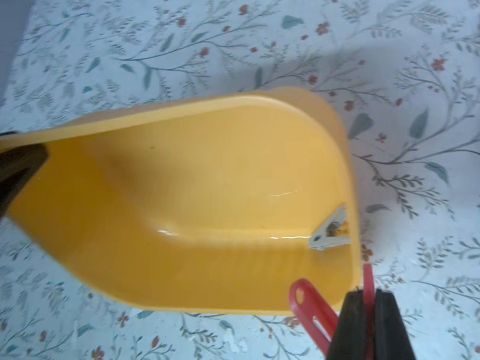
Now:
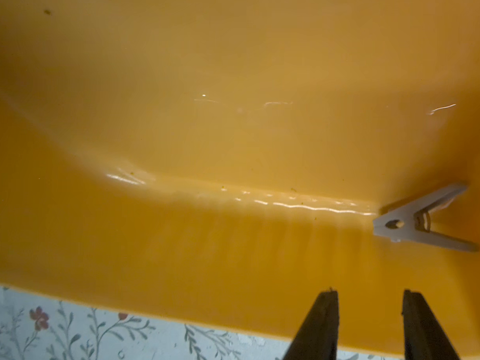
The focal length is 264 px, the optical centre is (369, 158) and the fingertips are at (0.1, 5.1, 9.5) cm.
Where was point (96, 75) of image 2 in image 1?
[166, 175]
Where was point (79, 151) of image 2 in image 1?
[150, 217]
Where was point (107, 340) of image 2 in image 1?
out of view
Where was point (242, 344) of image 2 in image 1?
[233, 352]
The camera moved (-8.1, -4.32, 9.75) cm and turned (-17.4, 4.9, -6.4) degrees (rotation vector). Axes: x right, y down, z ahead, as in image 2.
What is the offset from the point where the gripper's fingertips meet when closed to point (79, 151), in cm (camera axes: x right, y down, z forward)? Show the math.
Same point in image 1: (150, 217)
Lens distortion: small, but non-square pixels can throw off triangulation
Depth by eye ≈ 15.2 cm
Right of the camera = (x − centre x) × depth / focal length = (79 − 369) × 15.2 / 264 = -16.7 cm
Down from the camera = (y − centre y) × depth / focal length = (151 − 158) × 15.2 / 264 = -0.4 cm
Offset = (right, down, depth) − fingertips = (-16.7, -0.4, 15.2) − (0.1, 5.1, 9.5) = (-16.8, -5.5, 5.7) cm
Is that point where the fingertips would close? no
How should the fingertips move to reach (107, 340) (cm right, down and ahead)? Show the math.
Same point in image 1: out of view, so can't triangulate
Depth by eye ≈ 20.1 cm
Right of the camera ≈ -20.0 cm
Down from the camera ≈ 13.0 cm
Offset = (right, down, depth) − fingertips = (-20.0, 13.0, 20.1) − (0.1, 5.1, 9.5) = (-20.1, 7.9, 10.6) cm
Is that point where the fingertips would close? no
